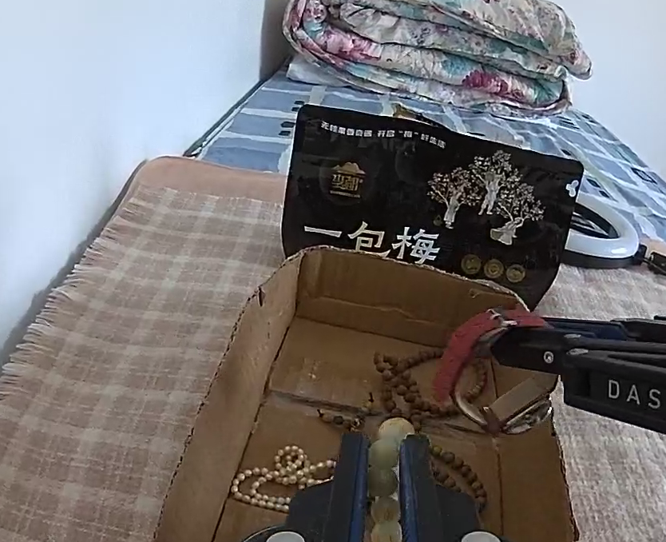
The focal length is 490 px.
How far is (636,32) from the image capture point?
1342 millimetres

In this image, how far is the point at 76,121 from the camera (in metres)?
0.386

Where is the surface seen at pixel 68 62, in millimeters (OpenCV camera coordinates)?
(-227, -181, 349)

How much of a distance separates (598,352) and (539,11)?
3.681 ft

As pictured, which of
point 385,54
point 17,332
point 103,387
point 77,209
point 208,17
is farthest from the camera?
point 385,54

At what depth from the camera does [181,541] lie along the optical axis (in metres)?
0.182

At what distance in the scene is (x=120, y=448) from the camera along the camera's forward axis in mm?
257

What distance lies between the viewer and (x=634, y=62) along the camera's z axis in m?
1.403

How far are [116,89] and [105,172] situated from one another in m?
0.087

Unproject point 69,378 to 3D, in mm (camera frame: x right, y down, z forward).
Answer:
(-180, 67, 294)

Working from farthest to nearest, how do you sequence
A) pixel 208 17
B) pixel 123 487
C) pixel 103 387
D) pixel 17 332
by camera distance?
pixel 208 17 > pixel 17 332 > pixel 103 387 > pixel 123 487

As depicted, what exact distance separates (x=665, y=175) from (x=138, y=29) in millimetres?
1913

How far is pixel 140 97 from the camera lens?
0.515 m

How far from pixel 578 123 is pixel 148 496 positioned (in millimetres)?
1502

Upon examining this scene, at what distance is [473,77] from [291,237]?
894 mm

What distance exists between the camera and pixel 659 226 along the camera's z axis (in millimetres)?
721

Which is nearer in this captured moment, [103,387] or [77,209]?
[103,387]

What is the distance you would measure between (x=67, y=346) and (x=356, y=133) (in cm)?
26.6

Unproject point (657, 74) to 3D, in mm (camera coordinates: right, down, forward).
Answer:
(1146, -755, 1406)

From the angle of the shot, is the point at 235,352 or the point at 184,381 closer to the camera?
the point at 235,352

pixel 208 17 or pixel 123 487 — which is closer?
pixel 123 487

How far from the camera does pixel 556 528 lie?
189 mm

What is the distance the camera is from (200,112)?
743 millimetres
